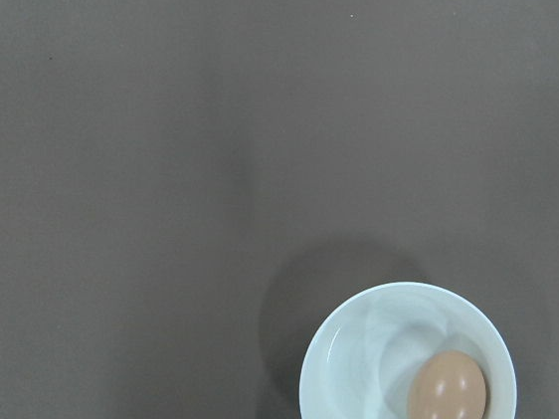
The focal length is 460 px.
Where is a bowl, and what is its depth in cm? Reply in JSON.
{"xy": [365, 354], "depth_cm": 29.6}
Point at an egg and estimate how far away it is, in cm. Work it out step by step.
Position in the image: (448, 394)
Endpoints: (411, 388), (485, 388)
Size in the image = 485 − 411 = 74 px
True size ≈ 4.3 cm
Distance from the camera = focal length × true size / size in the image = 460 × 4.3 / 74 = 26.7 cm
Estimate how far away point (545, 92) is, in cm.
31.6
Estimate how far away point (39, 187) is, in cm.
30.0
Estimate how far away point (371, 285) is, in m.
0.303
